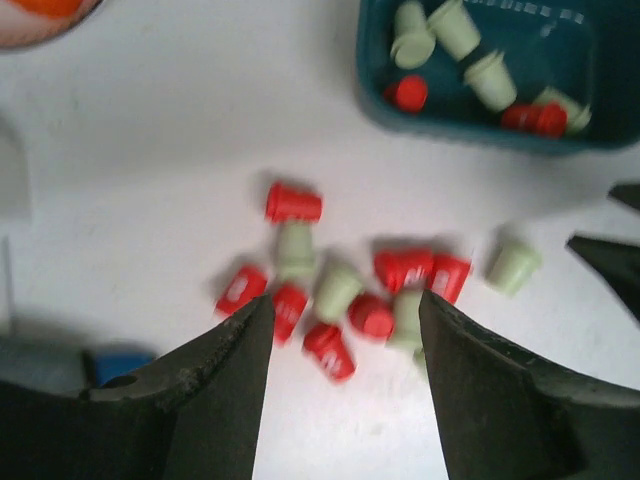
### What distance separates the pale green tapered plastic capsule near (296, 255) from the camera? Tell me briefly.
About 0.312 m from the camera.

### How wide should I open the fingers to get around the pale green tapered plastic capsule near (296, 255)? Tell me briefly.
I'd say 0.029 m.

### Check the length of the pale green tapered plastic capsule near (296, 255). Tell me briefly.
Roughly 0.045 m at its longest.

